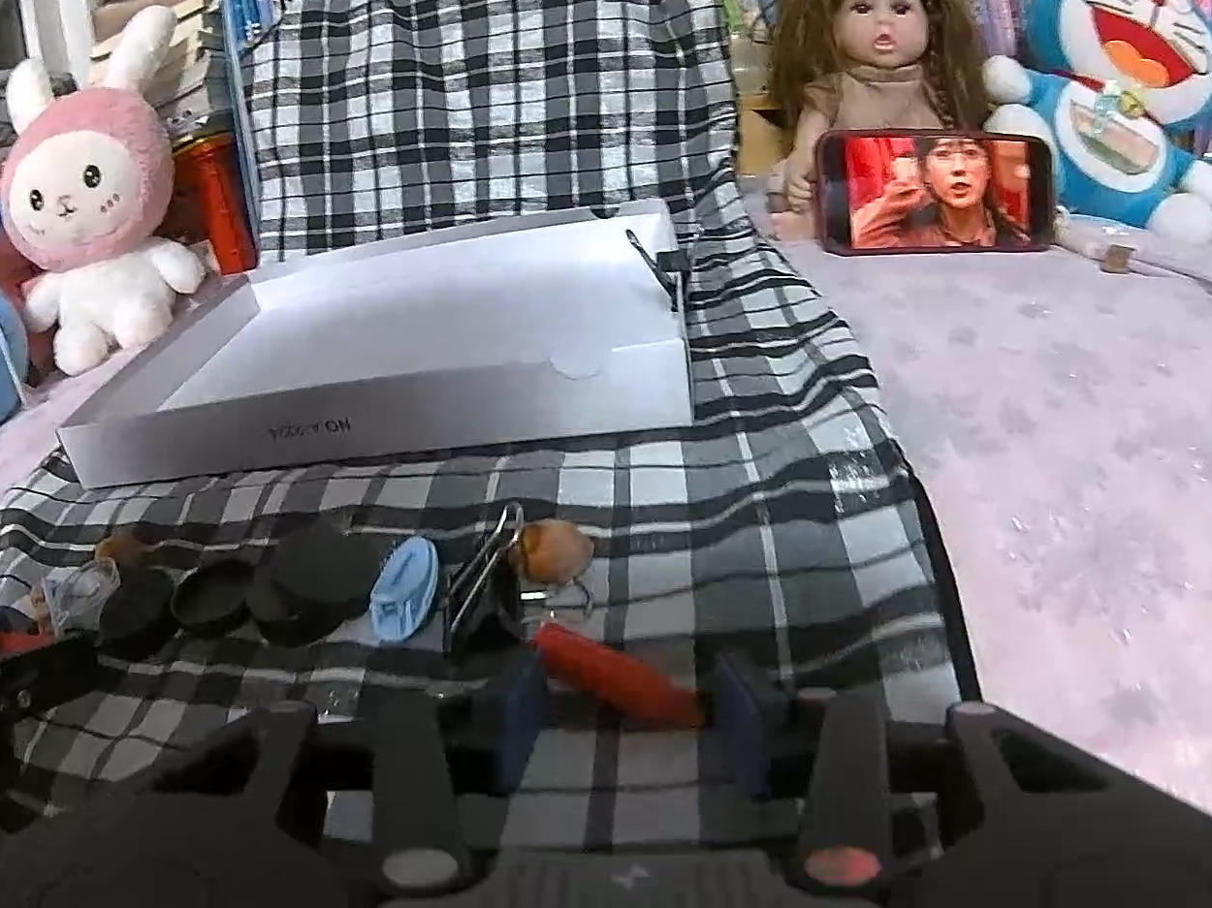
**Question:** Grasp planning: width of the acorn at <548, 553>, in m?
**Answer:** Maybe 0.020 meters.

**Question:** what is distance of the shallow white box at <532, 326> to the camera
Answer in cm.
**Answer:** It's 35.6 centimeters away.

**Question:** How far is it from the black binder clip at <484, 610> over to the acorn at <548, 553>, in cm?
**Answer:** About 2.5 centimeters.

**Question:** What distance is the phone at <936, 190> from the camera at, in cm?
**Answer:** Roughly 40.5 centimeters from the viewpoint.

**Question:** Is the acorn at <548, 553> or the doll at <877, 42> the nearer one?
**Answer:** The acorn is closest.

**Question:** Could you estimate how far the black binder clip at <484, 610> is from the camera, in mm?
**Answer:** 183 millimeters, roughly.

